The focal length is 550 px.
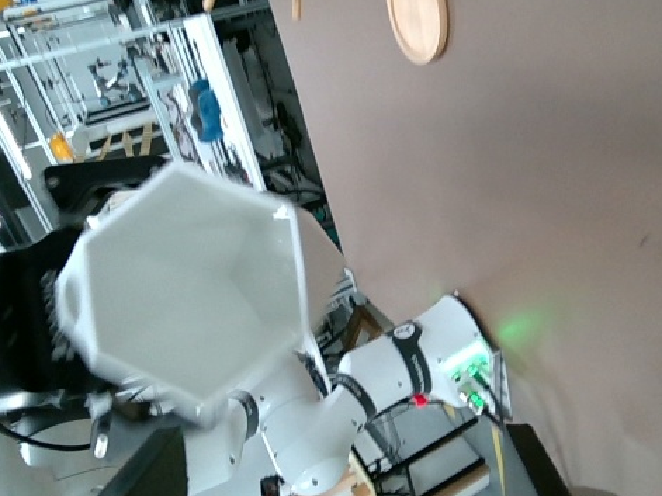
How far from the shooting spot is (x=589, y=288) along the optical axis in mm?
613

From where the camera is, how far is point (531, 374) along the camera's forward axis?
32.21 inches

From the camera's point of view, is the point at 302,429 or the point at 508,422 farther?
the point at 508,422

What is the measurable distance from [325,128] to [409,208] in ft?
1.366

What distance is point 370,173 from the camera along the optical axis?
1.172 metres

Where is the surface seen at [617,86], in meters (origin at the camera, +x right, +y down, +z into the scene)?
(0.261, -0.148, 0.469)

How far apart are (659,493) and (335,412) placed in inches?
16.83

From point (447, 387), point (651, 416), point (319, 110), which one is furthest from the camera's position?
point (319, 110)

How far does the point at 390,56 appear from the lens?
0.880 m

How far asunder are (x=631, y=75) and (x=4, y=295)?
0.485 meters

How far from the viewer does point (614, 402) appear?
64.7cm

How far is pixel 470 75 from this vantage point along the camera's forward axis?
68.2cm

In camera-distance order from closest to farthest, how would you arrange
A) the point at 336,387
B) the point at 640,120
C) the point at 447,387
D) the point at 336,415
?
1. the point at 640,120
2. the point at 336,415
3. the point at 336,387
4. the point at 447,387

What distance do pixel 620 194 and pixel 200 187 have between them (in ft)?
1.558

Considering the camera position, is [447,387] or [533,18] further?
[447,387]

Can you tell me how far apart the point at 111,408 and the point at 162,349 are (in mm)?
163

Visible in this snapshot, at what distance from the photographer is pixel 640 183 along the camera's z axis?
1.597 ft

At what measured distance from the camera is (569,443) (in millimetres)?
789

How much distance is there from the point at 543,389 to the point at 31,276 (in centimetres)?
74.2

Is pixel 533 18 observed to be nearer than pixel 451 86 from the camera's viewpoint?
Yes

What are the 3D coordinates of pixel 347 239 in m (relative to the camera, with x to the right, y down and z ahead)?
(0.050, -0.024, 1.533)

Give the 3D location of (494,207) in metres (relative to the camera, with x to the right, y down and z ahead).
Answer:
(0.229, -0.057, 0.746)

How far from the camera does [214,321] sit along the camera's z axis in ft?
0.575
